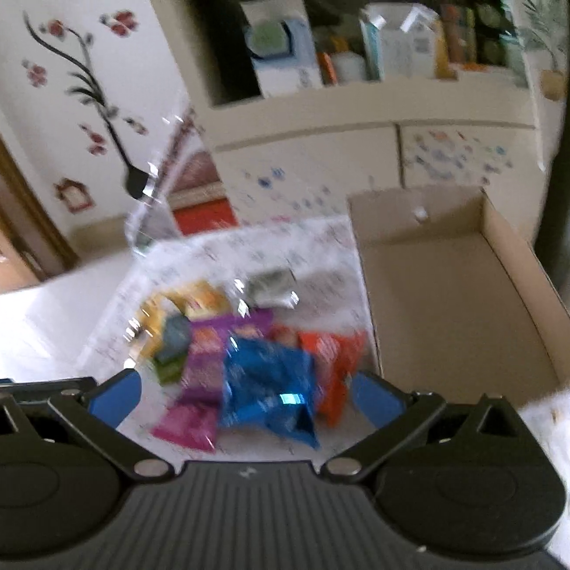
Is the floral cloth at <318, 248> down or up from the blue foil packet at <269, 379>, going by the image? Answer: Up.
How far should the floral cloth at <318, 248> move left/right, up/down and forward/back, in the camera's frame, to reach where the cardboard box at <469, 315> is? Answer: 13.1 centimeters to the right; 8.3 centimeters down; 15.0 centimeters back.
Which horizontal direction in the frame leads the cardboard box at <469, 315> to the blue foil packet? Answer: Left.
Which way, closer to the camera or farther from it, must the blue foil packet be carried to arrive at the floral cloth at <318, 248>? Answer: Farther.
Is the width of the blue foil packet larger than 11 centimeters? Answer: No.
